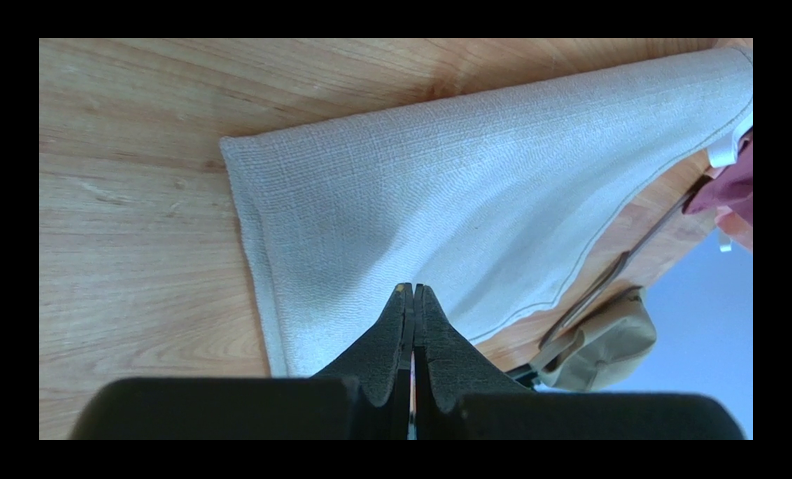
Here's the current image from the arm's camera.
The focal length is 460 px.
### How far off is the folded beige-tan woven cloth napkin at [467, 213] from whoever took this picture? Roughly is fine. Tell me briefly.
7 in from the camera.

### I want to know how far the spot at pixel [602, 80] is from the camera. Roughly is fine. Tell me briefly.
7 in from the camera.

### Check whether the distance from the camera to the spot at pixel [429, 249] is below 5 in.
No

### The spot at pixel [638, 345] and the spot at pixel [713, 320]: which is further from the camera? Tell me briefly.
The spot at pixel [713, 320] is the farther one.

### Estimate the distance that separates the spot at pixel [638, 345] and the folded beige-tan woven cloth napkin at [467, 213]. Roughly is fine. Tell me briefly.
Looks like 23 in.

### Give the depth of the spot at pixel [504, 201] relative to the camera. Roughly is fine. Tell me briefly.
7 in, roughly.

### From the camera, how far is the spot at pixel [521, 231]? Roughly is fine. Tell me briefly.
Around 9 in.

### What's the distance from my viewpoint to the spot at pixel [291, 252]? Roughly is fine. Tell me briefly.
Looks like 6 in.

